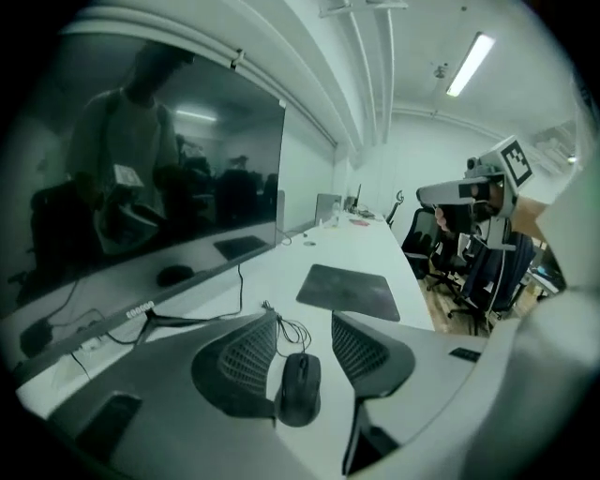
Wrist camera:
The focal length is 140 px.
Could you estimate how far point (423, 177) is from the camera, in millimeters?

2031

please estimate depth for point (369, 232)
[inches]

40.8

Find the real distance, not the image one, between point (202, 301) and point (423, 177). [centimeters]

334.0

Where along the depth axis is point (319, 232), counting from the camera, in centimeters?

91.3

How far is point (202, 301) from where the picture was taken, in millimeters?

280

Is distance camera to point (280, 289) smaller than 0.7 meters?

yes

